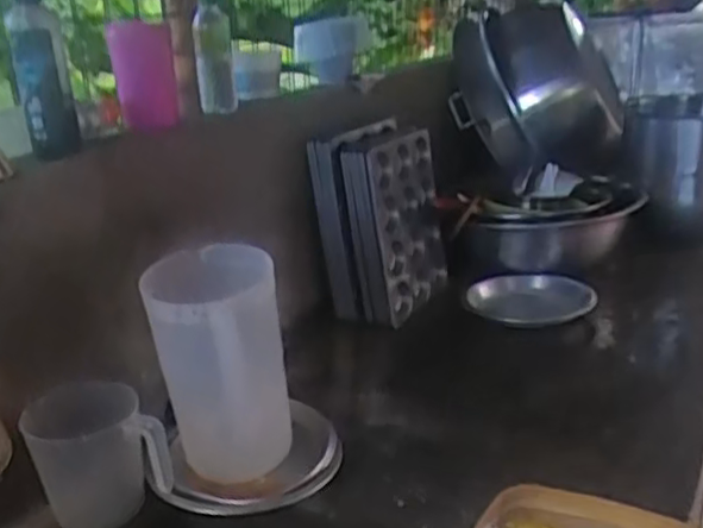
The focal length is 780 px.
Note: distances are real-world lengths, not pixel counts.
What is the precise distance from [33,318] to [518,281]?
0.900 m

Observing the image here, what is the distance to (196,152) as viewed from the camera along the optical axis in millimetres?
1213

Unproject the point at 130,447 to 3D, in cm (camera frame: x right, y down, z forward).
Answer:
(-24.4, 20.3, 85.9)

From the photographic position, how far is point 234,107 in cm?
124.4

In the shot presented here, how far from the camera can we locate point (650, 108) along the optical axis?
1676mm

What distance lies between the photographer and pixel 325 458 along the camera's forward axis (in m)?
0.971

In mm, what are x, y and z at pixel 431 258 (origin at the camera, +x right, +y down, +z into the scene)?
(151, -10, 1475)

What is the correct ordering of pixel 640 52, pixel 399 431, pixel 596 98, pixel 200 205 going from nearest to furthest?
pixel 399 431, pixel 200 205, pixel 596 98, pixel 640 52

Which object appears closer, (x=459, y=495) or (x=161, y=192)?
(x=459, y=495)

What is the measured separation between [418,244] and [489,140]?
58.6 cm

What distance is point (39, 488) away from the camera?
880 millimetres

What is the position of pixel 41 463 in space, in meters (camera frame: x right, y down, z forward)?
(-0.335, 0.215, 0.842)

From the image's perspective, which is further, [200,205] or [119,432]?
[200,205]

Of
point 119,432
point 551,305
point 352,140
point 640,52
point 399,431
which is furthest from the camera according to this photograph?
point 640,52

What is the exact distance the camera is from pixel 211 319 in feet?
2.689

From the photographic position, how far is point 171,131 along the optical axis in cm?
119.6

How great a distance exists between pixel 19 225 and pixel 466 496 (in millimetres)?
599

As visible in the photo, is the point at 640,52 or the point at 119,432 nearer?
the point at 119,432

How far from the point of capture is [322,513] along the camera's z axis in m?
0.888

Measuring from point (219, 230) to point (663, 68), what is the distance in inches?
58.64

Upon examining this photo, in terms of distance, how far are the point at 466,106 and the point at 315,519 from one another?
3.934 feet

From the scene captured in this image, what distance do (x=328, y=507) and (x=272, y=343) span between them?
201mm

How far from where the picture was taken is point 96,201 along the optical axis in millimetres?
1026
